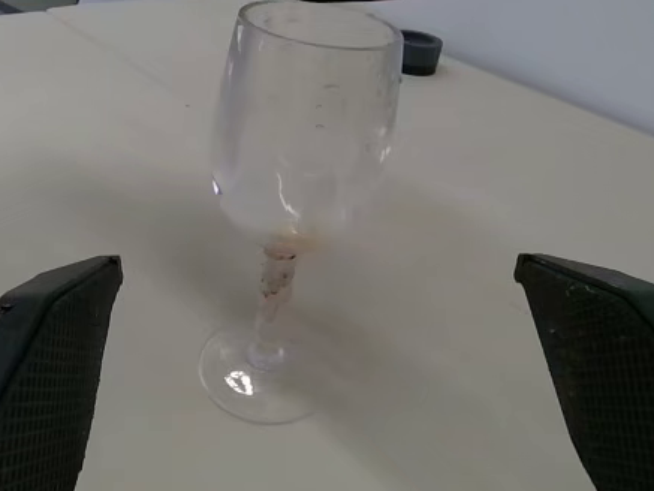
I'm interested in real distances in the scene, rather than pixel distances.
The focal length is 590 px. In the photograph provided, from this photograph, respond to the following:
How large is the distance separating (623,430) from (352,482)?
19.6 centimetres

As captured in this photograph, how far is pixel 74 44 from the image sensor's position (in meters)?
0.63

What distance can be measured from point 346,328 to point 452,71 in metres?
0.48

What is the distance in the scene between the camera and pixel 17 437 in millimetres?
61

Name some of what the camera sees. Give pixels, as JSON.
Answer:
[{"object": "glass", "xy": [298, 181]}]

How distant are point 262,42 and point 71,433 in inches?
5.39

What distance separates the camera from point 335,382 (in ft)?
0.99

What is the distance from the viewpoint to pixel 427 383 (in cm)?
31.0

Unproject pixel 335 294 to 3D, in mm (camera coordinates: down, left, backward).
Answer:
(29, -5, -353)

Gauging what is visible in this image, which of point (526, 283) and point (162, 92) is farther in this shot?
point (162, 92)

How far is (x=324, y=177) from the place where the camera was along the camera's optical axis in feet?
0.67

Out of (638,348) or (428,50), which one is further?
(428,50)

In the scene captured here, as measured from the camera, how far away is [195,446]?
0.839ft

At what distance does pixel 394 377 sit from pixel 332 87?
17.4 centimetres

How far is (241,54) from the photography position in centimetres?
18.8

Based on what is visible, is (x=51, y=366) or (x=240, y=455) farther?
(x=240, y=455)

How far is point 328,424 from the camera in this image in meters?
0.28

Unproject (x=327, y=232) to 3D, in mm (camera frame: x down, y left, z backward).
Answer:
(-5, 0, -219)
